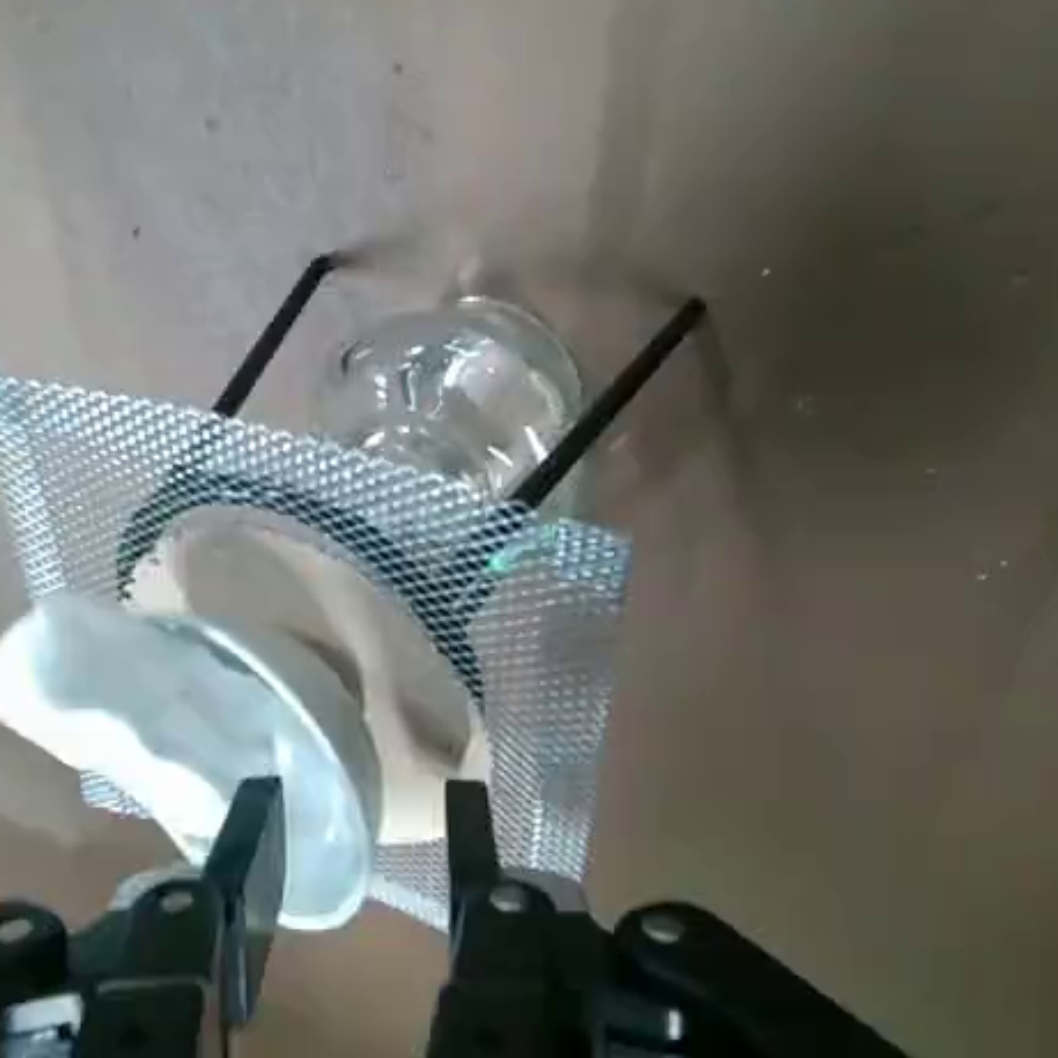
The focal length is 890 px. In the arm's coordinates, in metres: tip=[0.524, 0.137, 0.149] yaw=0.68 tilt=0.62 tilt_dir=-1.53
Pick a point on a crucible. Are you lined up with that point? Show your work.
Crucible: pixel (325, 764)
Going straight down, the gripper lands at: (366, 821)
Error right in the image ~ -0.007 m
Error up in the image ~ 0.011 m
Image right, in the arm's axes = (cos(yaw), sin(yaw)) = (cos(0.68), sin(0.68)) = (0.778, 0.629)
Image up, in the arm's axes = (-sin(yaw), cos(yaw)) = (-0.629, 0.778)
Move = error right * image right + error up * image up = -0.007 * (0.778, 0.629) + 0.011 * (-0.629, 0.778) = (-0.012, 0.004) m
New position = tip + move = (0.524, 0.137) + (-0.012, 0.004) = (0.512, 0.141) m
Length of the move = sqrt((-0.012)**2 + 0.004**2) = 0.013 m
Lined up (within 0.02 m)? 0.013 < 0.02, so yes
